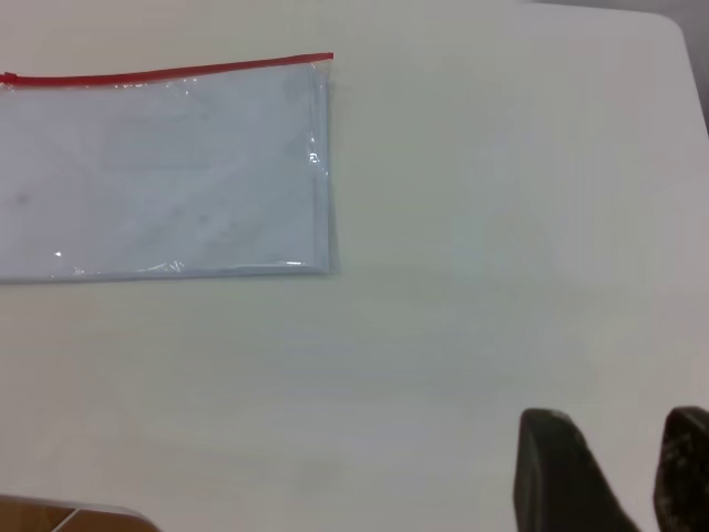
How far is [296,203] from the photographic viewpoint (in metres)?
0.585

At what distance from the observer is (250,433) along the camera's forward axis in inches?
18.98

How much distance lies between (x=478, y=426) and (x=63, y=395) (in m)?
0.301

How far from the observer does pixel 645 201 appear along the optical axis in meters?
0.591

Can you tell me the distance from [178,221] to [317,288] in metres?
0.135

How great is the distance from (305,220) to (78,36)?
12.80 inches

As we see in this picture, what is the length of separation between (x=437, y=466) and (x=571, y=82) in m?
0.407

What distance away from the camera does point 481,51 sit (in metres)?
0.687

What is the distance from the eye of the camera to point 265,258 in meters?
0.556

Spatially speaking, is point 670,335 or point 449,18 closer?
point 670,335

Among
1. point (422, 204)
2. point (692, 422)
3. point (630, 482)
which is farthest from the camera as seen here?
point (422, 204)

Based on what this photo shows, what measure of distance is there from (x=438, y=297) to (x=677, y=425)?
0.417 m

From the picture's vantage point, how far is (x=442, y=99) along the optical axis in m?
0.652

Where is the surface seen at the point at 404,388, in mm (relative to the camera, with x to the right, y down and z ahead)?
(42, 87, 500)

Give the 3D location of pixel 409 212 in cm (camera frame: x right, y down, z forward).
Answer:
(5.3, -5.2, 58.2)

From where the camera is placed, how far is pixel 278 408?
1.614 ft

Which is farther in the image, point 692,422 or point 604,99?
point 604,99

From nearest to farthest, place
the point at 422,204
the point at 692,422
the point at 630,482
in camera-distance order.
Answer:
the point at 692,422, the point at 630,482, the point at 422,204

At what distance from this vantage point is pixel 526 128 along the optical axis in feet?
2.080

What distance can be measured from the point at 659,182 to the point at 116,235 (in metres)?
0.472

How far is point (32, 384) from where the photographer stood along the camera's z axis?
50.1cm

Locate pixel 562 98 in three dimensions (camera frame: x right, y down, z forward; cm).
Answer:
(20.6, -16.8, 65.4)

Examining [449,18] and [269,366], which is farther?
[449,18]
